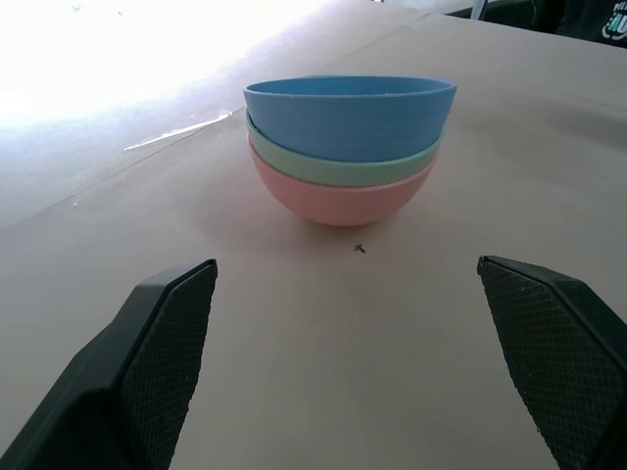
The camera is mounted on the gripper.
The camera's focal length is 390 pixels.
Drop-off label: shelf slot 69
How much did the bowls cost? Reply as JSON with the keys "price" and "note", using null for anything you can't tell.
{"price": null, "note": "The price can't be told from the photo."}
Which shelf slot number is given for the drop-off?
The drop-off is shelf slot 69.
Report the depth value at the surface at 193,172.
~319 mm
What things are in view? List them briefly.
Stacked bowls, a pale surface, two dark gripper fingers.
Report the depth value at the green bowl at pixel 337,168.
~209 mm
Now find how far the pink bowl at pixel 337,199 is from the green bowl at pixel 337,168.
~22 mm
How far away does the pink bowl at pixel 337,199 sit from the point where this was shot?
~225 mm
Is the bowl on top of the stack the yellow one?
No, the top bowl is blue.
